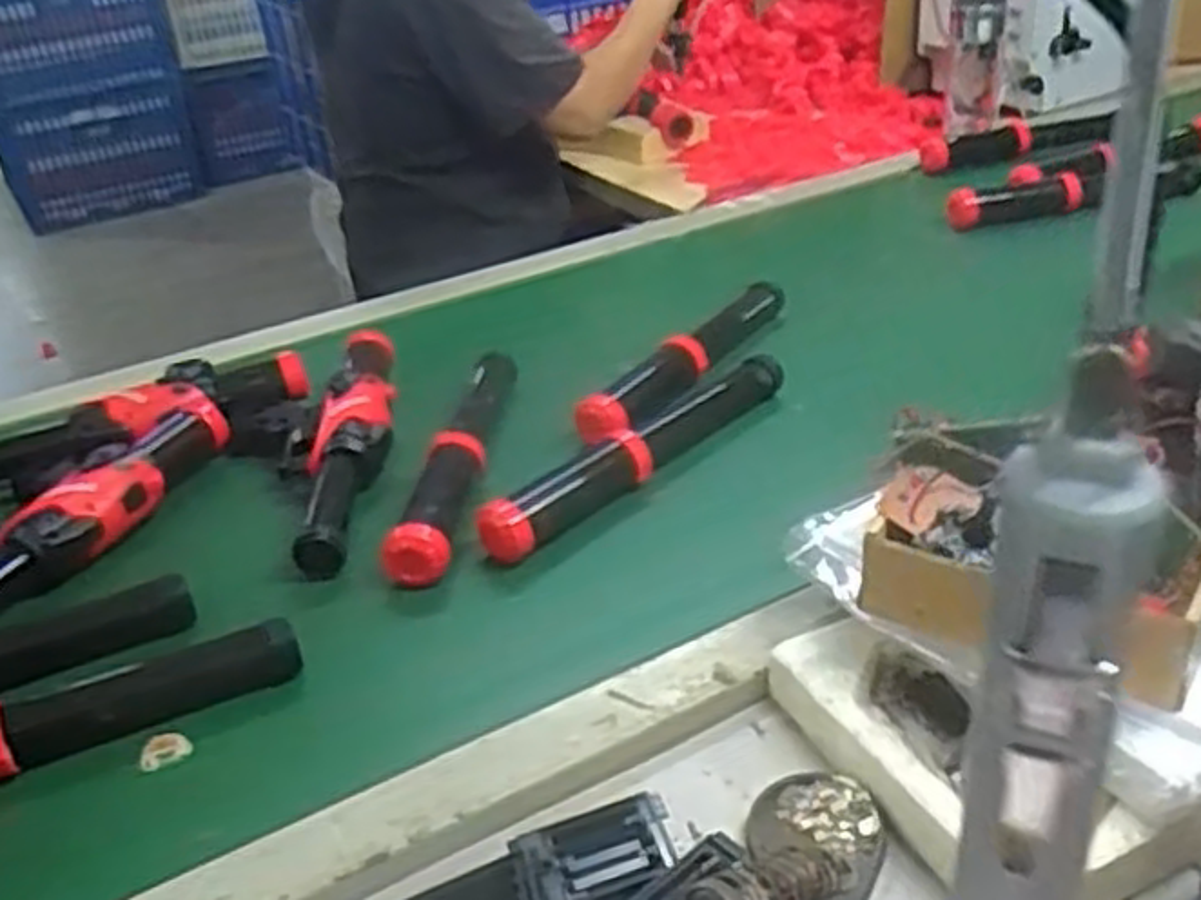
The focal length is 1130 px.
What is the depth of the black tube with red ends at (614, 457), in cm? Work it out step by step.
Edge pixels: (479, 543), (783, 375)
Real size ≈ 26.7 cm
Size in pixels = √((783 - 479)² + (543 - 375)²) = 347 px
Depth = focal length · real size / size in pixels = 1130 · 26.7 / 347 = 86.9 cm
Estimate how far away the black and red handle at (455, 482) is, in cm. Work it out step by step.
Edge pixels: (511, 358), (398, 587)
Real size ≈ 19.9 cm
Size in pixels = √((511 - 398)² + (587 - 358)²) = 255 px
Depth = focal length · real size / size in pixels = 1130 · 19.9 / 255 = 88.2 cm
